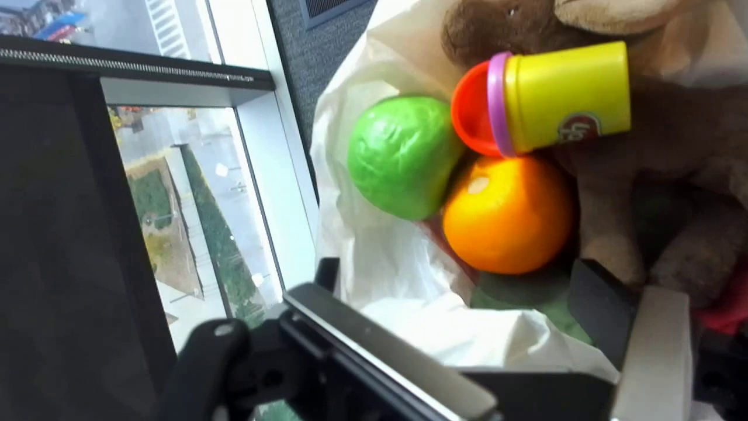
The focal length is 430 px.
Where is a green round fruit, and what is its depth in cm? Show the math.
Pixel: (402, 158)
Edges: (379, 208), (427, 96)
Apparent size = √((427 - 379)² + (208 - 96)²) = 122 px
True size ≈ 7.6 cm
Depth = focal length × true size / apparent size = 430 × 7.6 / 122 = 26.8 cm
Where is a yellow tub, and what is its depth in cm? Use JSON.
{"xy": [570, 96], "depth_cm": 18.7}
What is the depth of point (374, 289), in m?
0.297
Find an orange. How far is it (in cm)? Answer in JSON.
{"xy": [509, 216], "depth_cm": 23.4}
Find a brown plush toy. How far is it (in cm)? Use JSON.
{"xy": [672, 129], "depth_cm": 20.2}
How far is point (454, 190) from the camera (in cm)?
26.4
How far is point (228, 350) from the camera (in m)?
0.094
